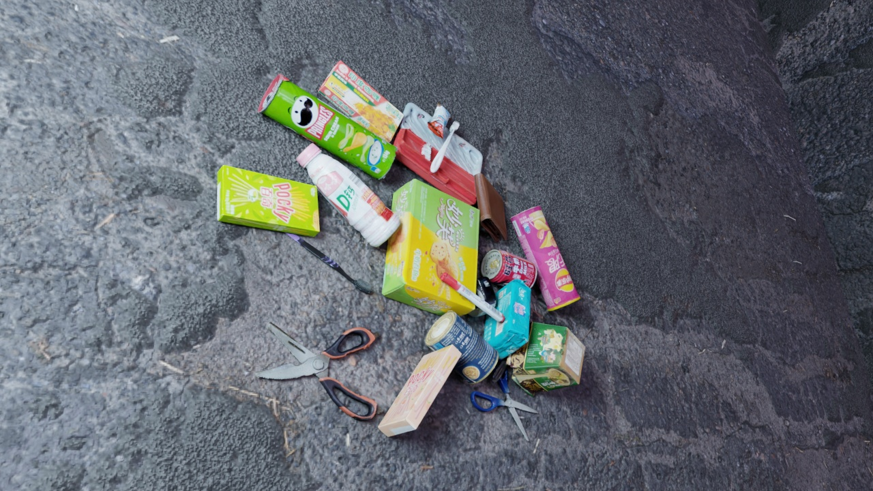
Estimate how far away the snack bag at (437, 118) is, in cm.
123.4
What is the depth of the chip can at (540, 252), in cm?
129.5
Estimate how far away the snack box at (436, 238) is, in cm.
111.2
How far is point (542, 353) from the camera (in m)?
1.108
